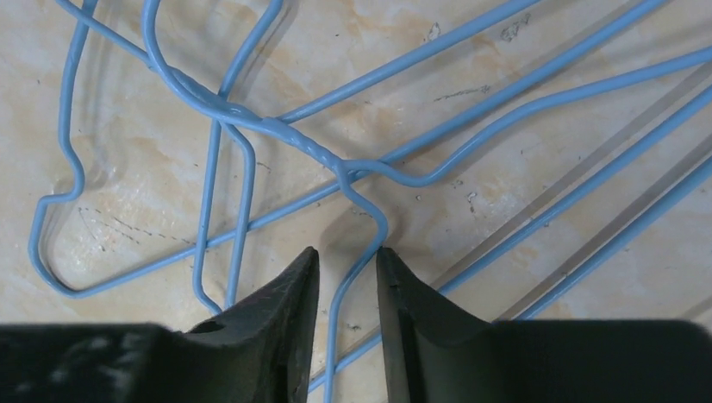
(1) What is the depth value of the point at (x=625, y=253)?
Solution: Approximately 13.2 centimeters
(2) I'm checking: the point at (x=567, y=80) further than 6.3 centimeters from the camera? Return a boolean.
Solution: True
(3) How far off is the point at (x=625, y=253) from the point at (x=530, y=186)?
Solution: Approximately 4.2 centimeters
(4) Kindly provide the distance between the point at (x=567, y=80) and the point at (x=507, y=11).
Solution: Approximately 3.0 centimeters
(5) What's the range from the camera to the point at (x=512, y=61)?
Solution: Approximately 12.2 centimeters
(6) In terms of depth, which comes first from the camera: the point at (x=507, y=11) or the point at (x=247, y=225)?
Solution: The point at (x=507, y=11)
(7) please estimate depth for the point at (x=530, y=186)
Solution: Approximately 13.2 centimeters
